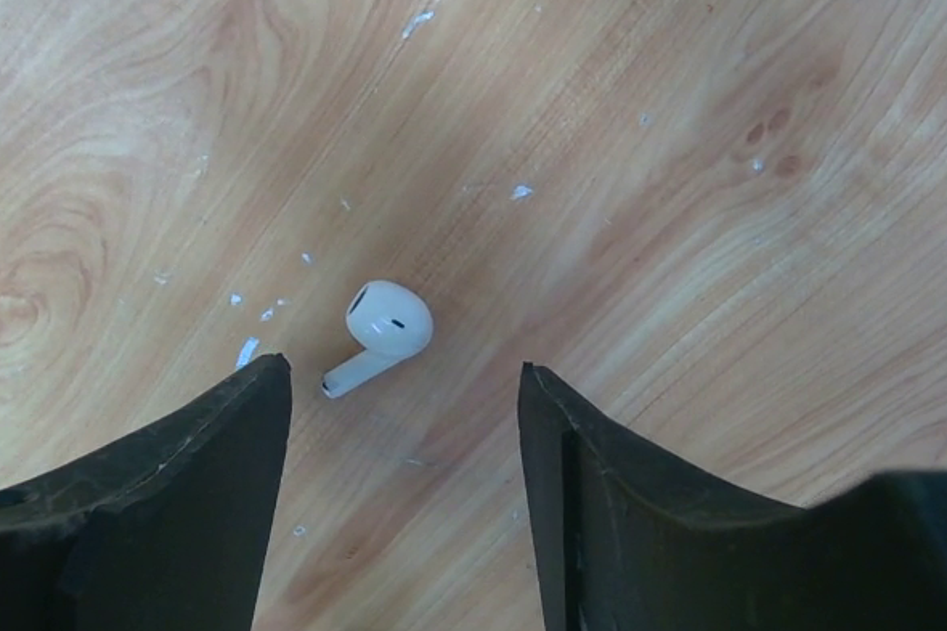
Measured from the fingertips, the earbud is 15 mm away.
